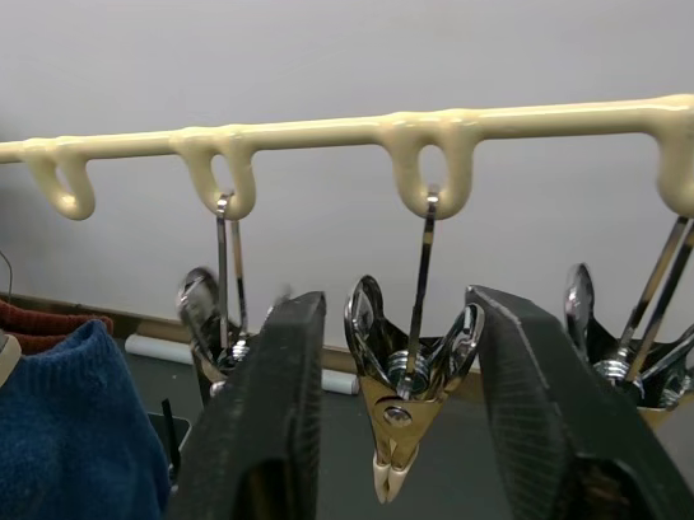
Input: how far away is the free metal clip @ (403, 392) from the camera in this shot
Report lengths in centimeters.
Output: It's about 11.1cm away.
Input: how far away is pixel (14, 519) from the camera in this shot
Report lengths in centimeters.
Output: It's about 16.3cm away.
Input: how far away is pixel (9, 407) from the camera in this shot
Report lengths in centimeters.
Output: It's about 16.2cm away.
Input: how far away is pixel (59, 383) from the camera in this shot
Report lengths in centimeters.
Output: It's about 18.2cm away.
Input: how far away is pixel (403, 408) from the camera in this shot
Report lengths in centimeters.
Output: It's about 11.3cm away.
